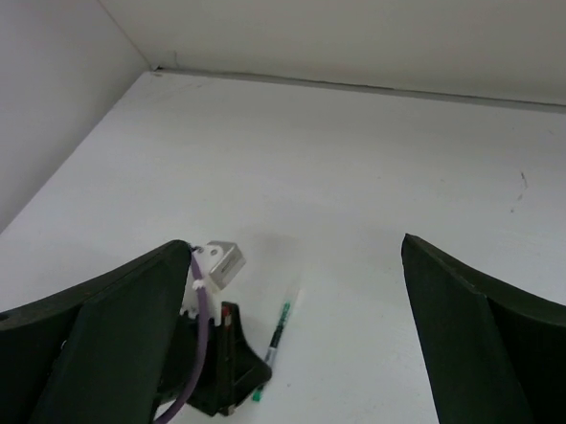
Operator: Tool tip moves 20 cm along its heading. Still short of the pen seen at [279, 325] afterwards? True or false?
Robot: false
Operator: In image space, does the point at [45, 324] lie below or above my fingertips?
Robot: below
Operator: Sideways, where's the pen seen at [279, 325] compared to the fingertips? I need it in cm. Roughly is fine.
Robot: left: 3
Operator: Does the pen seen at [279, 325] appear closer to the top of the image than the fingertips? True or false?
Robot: false
